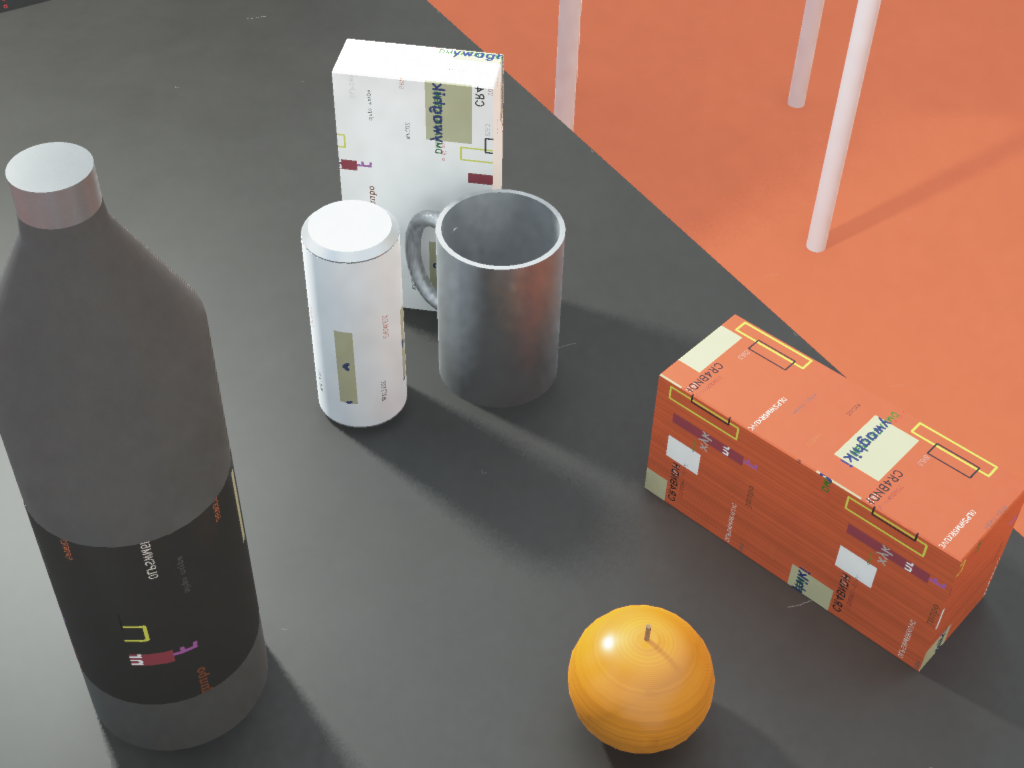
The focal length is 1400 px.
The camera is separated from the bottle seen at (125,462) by 53 cm.
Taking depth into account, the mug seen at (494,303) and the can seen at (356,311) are 8 cm apart.
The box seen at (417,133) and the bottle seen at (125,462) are 34 cm apart.
